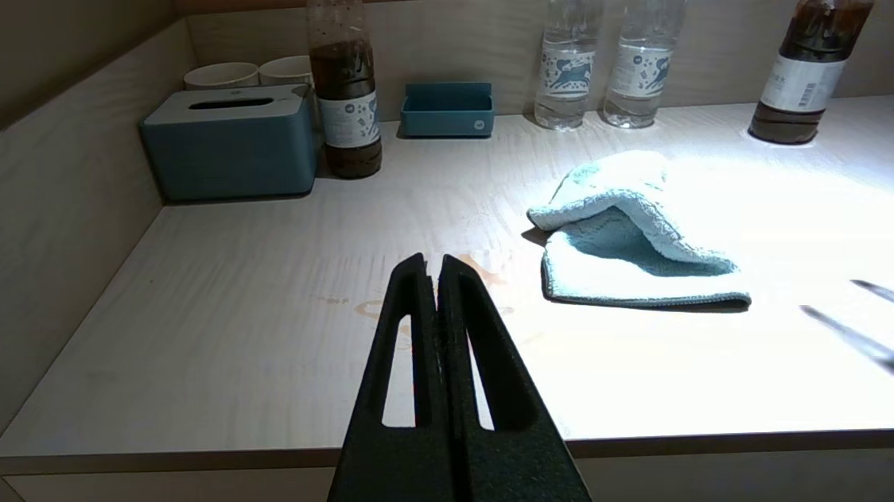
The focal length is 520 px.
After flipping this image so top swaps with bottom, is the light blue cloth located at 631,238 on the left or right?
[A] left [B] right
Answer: B
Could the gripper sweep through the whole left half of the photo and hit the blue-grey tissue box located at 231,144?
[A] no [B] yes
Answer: B
